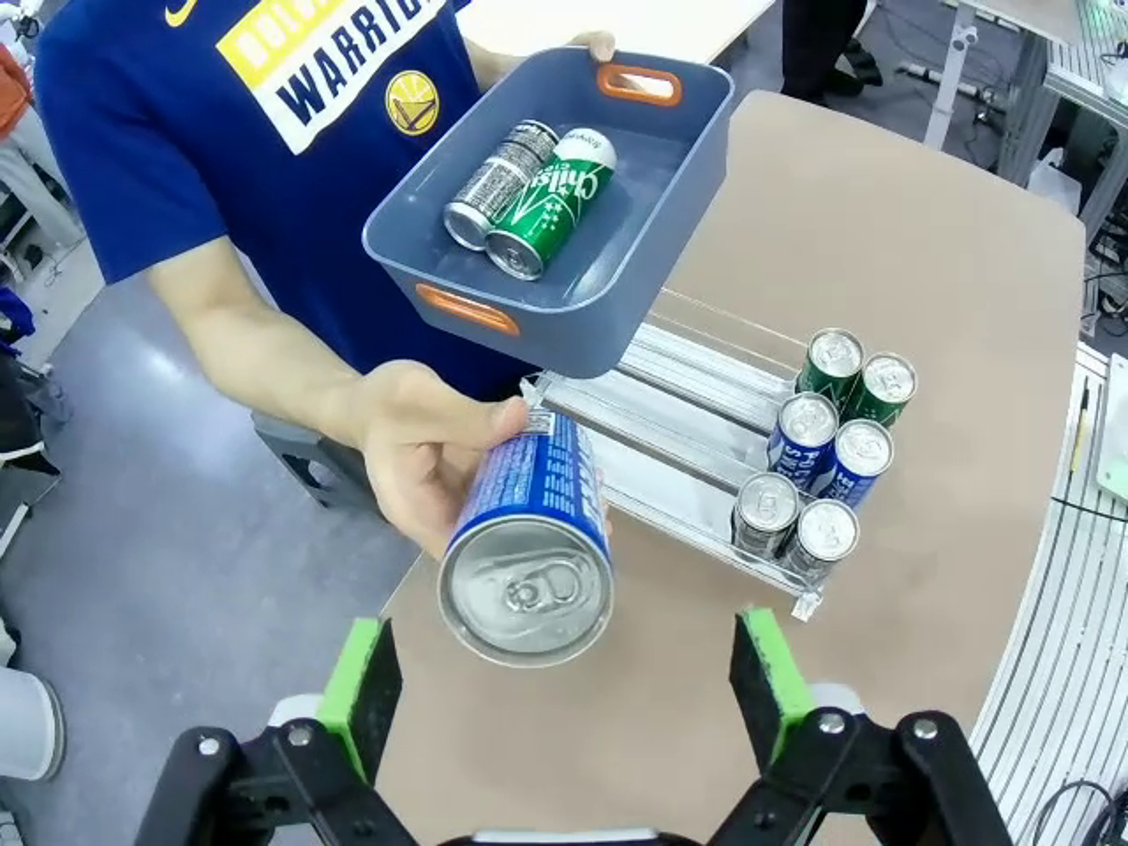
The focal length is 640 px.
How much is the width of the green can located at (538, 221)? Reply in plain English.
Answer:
It's about 4.8 cm across.
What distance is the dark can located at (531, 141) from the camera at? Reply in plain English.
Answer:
Roughly 48.6 cm.
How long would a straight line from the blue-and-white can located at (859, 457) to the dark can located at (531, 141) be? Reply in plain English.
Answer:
Estimated: 37.5 cm.
